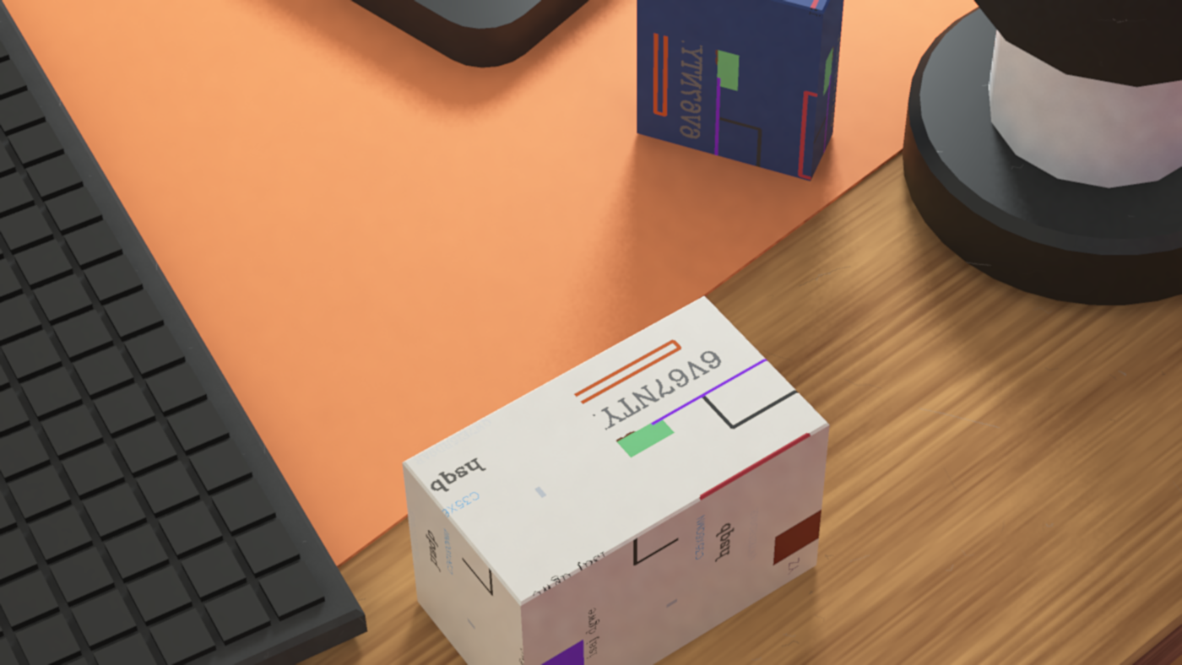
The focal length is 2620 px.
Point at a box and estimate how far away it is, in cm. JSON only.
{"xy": [620, 502], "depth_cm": 79.1}
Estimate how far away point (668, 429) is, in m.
0.808
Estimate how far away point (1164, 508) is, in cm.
88.1
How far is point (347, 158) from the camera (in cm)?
98.8
